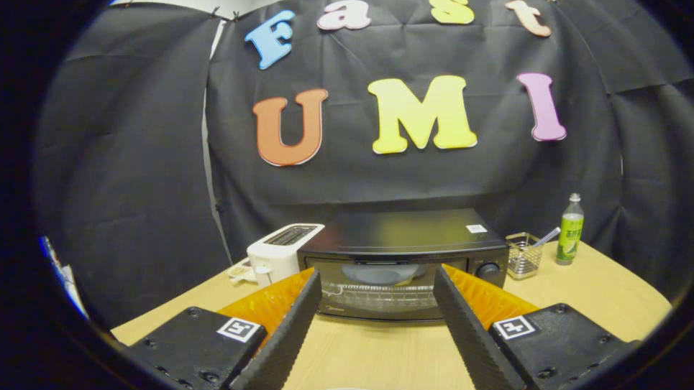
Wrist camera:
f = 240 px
Question: Kindly provide the distance between the white pop-up toaster at x=282, y=248 and the round knob at x=487, y=270.
Answer: 35.1 centimetres

Question: quick q: the black toaster oven at x=408, y=262 farther from cam than the white pop-up toaster at x=282, y=248?
Answer: no

Question: What depth does the camera see the round knob at x=487, y=270 at?
Answer: 26.2 centimetres

